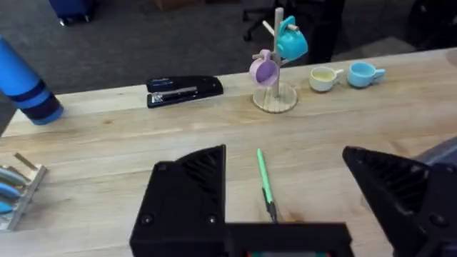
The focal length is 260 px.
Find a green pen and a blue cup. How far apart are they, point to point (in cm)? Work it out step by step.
Green pen: at (265, 188), depth ≈ 45.4 cm
Blue cup: at (365, 75), depth ≈ 61.2 cm
Offset in the image plane ≈ 34.8 cm
Depth offset = 61.2 - 45.4 = 15.8 cm
Straight-line distance = sqrt(offset in the image plane^2 + depth offset^2) = sqrt(34.8^2 + 15.8^2) = 38.2 cm
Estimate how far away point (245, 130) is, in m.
0.555
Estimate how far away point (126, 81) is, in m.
2.187
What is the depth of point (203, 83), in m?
0.617
